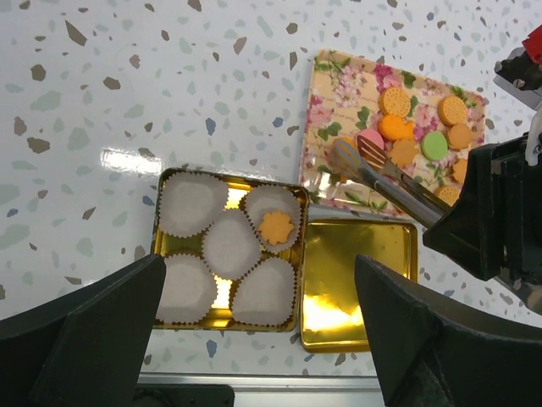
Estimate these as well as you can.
Were the orange fish-shaped cookie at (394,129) exchanged with an item placed at the very middle of the picture, in which direction, right or left, would the item be carried?
Options: left | right

right

Would the orange fish-shaped cookie get closer to the centre if the camera's view shifted right?
Options: yes | no

yes

